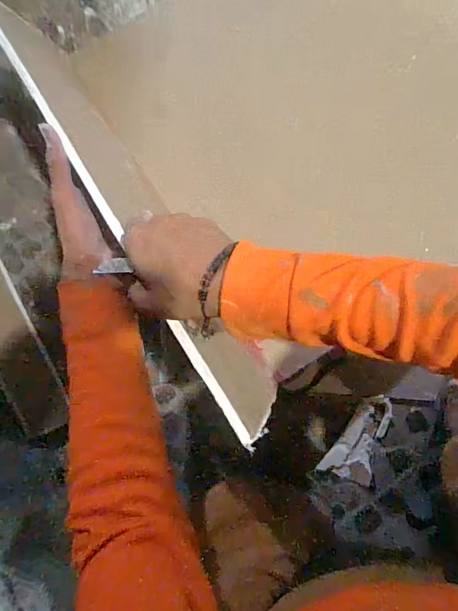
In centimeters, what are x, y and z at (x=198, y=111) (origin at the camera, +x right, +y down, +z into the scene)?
(-3.5, -24.3, 51.9)

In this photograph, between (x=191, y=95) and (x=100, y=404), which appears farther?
(x=191, y=95)

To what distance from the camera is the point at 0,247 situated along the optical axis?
693mm

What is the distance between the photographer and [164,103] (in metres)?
0.519

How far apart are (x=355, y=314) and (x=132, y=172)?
0.333 meters

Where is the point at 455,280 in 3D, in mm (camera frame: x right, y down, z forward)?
(145, -15, 242)

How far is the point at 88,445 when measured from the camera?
38.3 centimetres

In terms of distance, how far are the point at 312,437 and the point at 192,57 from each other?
1.857 ft

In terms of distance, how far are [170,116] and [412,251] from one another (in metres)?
0.353

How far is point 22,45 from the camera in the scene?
0.401 metres

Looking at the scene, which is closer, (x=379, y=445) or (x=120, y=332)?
(x=120, y=332)

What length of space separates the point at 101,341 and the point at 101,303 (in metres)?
0.038

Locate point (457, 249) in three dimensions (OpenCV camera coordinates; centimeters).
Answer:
(29.9, -7.2, 49.8)

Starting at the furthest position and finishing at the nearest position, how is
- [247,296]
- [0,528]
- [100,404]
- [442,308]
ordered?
[0,528] → [100,404] → [247,296] → [442,308]

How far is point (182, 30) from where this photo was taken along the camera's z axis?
500 millimetres

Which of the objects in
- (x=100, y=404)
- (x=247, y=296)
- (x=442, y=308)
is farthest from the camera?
(x=100, y=404)

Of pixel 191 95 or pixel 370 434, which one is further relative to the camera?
pixel 370 434

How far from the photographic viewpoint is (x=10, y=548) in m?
0.575

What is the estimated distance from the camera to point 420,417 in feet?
1.865

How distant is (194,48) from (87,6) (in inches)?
9.94

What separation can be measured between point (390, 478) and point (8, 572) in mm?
567

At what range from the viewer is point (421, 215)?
1.639 feet

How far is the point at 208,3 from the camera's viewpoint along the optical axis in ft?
1.606
